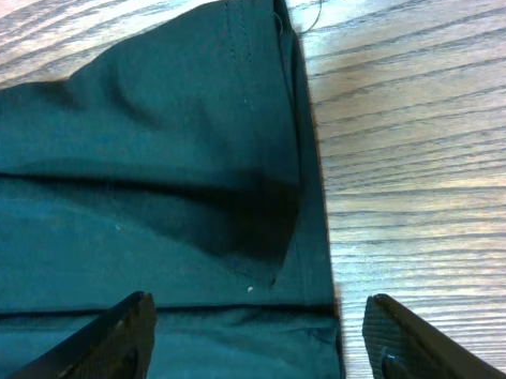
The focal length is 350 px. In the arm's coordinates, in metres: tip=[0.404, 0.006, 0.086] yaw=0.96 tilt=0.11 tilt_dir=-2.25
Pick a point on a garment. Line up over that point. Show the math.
Garment: at (119, 181)
Going straight down, the gripper lands at: (279, 181)
Offset right in the image ≈ -0.088 m
Offset up in the image ≈ -0.007 m
Image right, in the arm's axes = (cos(yaw), sin(yaw)) = (cos(0.96), sin(0.96)) = (0.574, 0.819)
Image up, in the arm's axes = (-sin(yaw), cos(yaw)) = (-0.819, 0.574)
Move = offset right · image right + offset up · image up = -0.088 · (0.574, 0.819) + (-0.007) · (-0.819, 0.574) = (-0.045, -0.076) m
Target = tip + move = (0.404, 0.006) + (-0.045, -0.076) = (0.359, -0.070) m
Distance to move = √((-0.045)² + (-0.076)²) = 0.088 m
Already lined up (within 0.02 m)? 0.088 ≥ 0.02, so no
